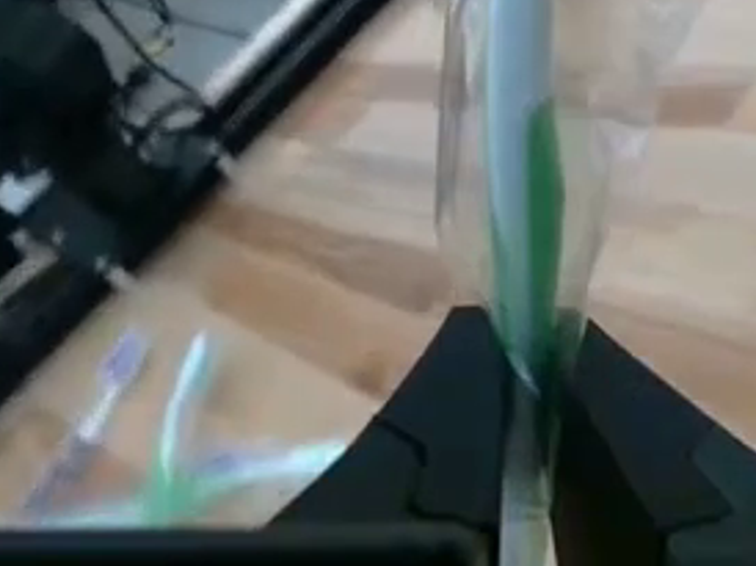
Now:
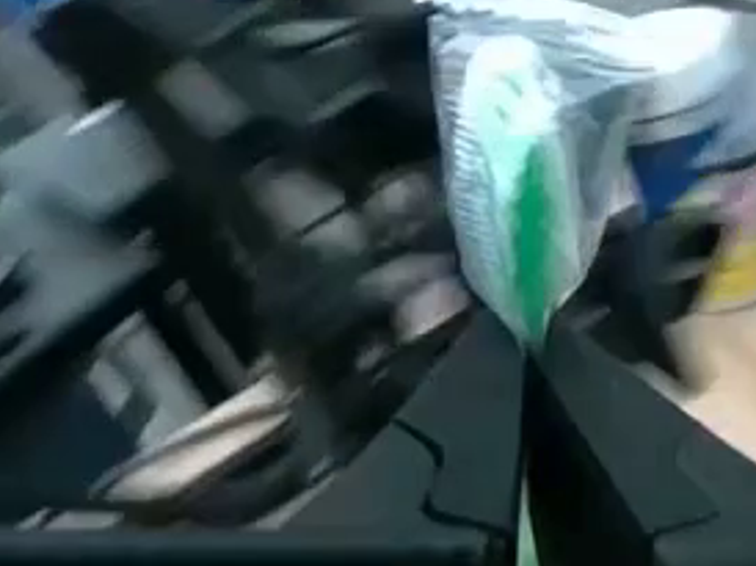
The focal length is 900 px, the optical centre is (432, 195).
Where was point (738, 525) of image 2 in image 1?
on the gripper
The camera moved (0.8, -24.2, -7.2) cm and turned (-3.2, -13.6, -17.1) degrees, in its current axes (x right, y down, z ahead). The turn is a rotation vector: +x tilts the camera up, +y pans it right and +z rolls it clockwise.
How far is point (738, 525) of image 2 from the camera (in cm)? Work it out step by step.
Match in image 1: it moves with the camera, so can't triangulate
Depth ≈ 5.9 cm
